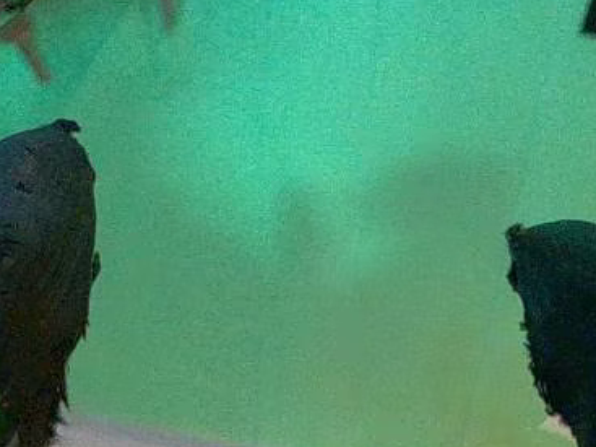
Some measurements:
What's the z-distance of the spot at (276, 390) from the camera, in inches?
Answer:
It's 15.0 inches away.
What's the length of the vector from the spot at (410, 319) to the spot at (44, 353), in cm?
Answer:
About 28.9 centimeters apart.
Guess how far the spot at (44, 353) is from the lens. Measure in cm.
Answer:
Close to 7.0 centimeters.
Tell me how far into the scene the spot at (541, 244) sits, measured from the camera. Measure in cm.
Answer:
Roughly 9.4 centimeters from the viewpoint.
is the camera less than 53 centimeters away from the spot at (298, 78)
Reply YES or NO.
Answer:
YES
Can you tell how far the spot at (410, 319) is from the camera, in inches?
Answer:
13.5 inches, roughly.
